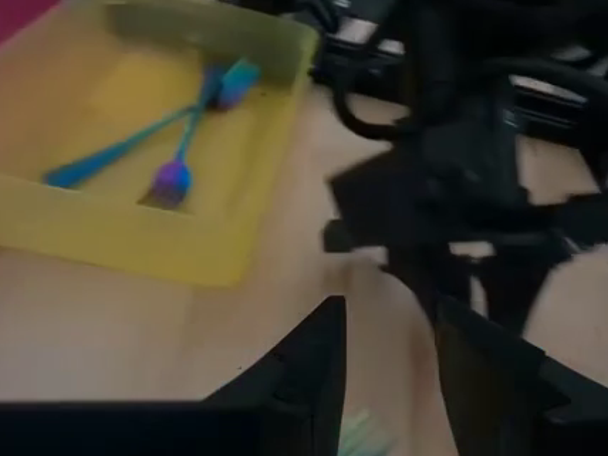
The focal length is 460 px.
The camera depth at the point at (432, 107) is 22 cm.
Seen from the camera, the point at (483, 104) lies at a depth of 21 cm.
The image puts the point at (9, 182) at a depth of 24 cm.
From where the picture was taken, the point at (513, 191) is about 20 cm away.
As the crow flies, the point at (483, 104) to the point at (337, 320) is 16 cm.
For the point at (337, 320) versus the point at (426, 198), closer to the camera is the point at (337, 320).
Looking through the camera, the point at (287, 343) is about 8 cm away.
